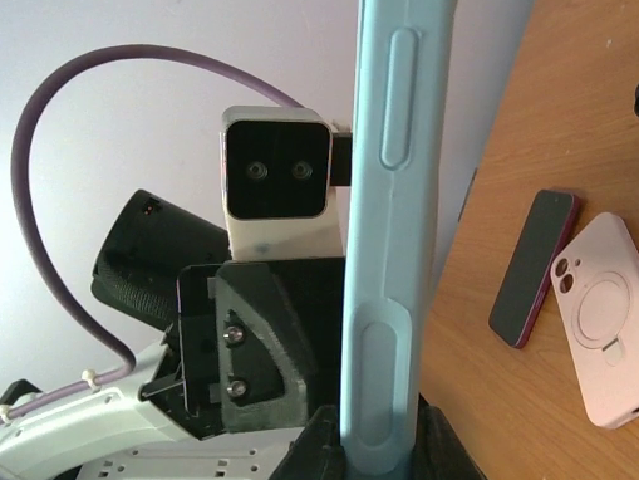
Suppose a fan blew on the pink case seen at (629, 360) from the side that faces the centre of the picture. Which way would it get pushed, left or right?
Answer:
right
Would it be wrong to say the pink case seen at (629, 360) is in the left half of the picture?
Answer:
yes
